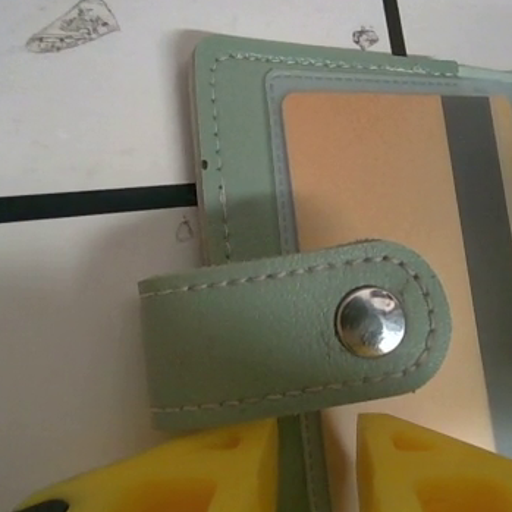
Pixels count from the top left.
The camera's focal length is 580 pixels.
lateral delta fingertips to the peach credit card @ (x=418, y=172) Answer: 2.0 cm right
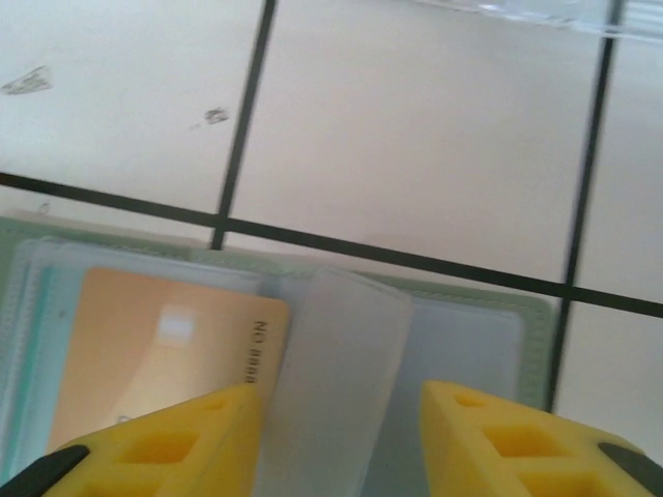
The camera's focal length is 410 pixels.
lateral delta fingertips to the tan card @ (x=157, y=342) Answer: 4.6 cm left
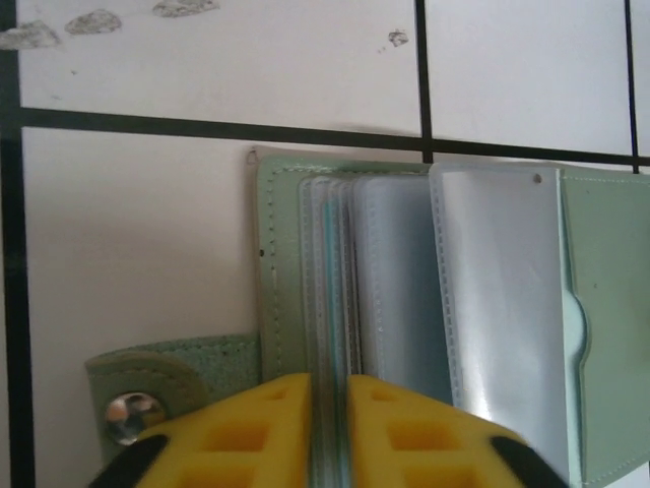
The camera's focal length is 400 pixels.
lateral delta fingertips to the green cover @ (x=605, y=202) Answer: 9.8 cm right
